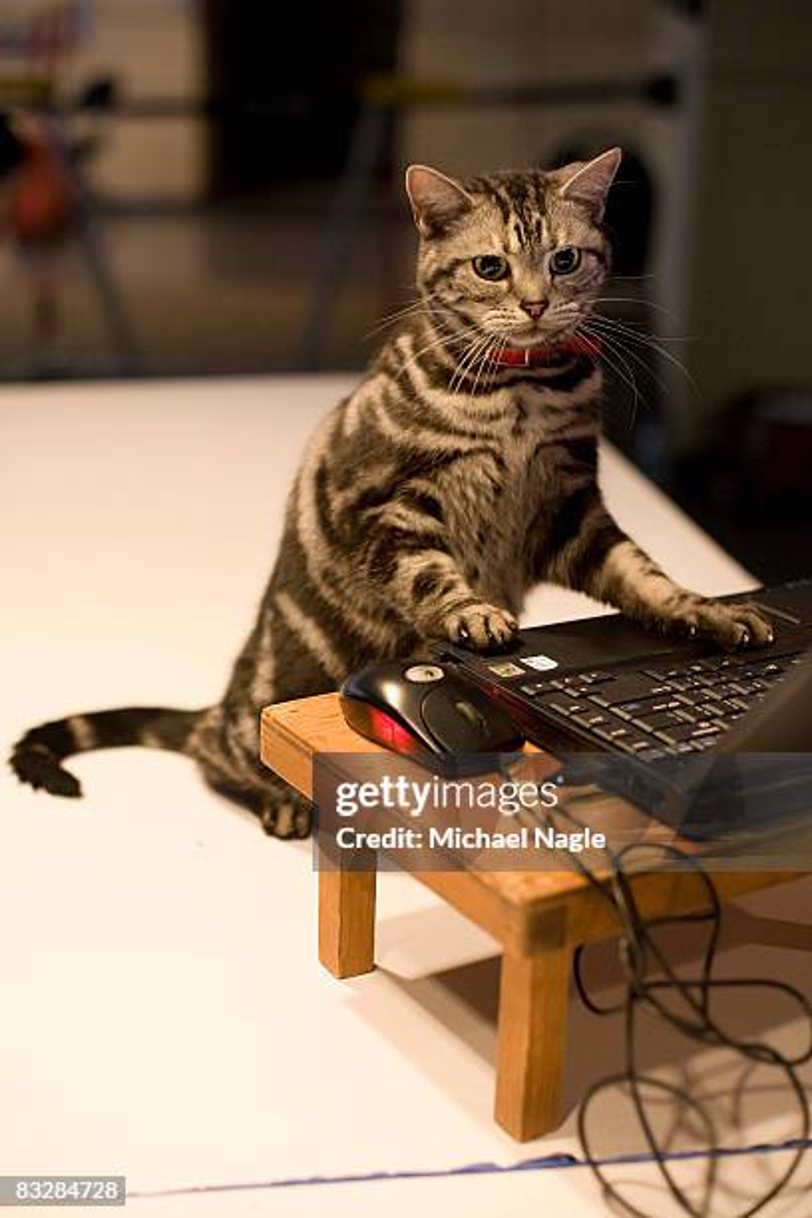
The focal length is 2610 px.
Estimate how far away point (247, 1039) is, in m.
1.464
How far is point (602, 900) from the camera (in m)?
1.328
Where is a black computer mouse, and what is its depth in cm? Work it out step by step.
Pixel: (426, 713)
Edge pixels: (341, 687), (522, 741)
Size in the image = √((522 − 341)² + (741 − 687)²) = 189 px
True size ≈ 10.3 cm
Depth = focal length × true size ÷ size in the image = 2610 × 10.3 ÷ 189 = 142.2 cm
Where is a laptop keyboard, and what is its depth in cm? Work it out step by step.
Pixel: (661, 701)
Edge pixels: (544, 717), (799, 661)
Size in the image = √((799 − 544)² + (717 − 661)²) = 261 px
True size ≈ 14.5 cm
Depth = focal length × true size ÷ size in the image = 2610 × 14.5 ÷ 261 = 145.0 cm
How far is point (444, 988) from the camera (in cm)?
150.8
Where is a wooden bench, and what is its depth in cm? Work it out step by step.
Pixel: (492, 906)
Edge pixels: (261, 747), (568, 978)
Size in the image = √((568 − 261)² + (978 − 747)²) = 384 px
True size ≈ 19.7 cm
Depth = focal length × true size ÷ size in the image = 2610 × 19.7 ÷ 384 = 133.9 cm
